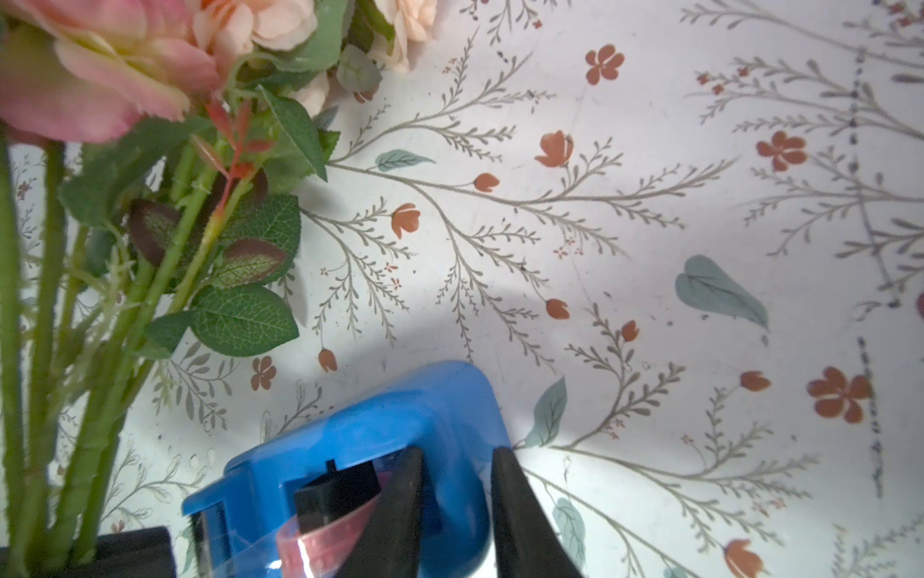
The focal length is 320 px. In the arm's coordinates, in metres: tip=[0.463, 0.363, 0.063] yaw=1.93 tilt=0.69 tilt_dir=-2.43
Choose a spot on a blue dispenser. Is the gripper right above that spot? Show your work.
Blue dispenser: pixel (438, 412)
Where the gripper would land: (460, 467)
Offset right in the picture ≈ -0.005 m
Offset up in the picture ≈ 0.015 m
Picture right, in the arm's axes = (cos(yaw), sin(yaw)) = (cos(1.93), sin(1.93)) = (-0.352, 0.936)
Picture up, in the arm's axes = (-sin(yaw), cos(yaw)) = (-0.936, -0.352)
Move = offset right × picture right + offset up × picture up = -0.005 × (-0.352, 0.936) + 0.015 × (-0.936, -0.352) = (-0.012, -0.010) m
Goal = tip + move = (0.463, 0.363) + (-0.012, -0.010) = (0.451, 0.353) m
Length of the move = √((-0.012)² + (-0.010)²) = 0.016 m
Lined up (within 0.02 m)? 0.016 < 0.02, so yes
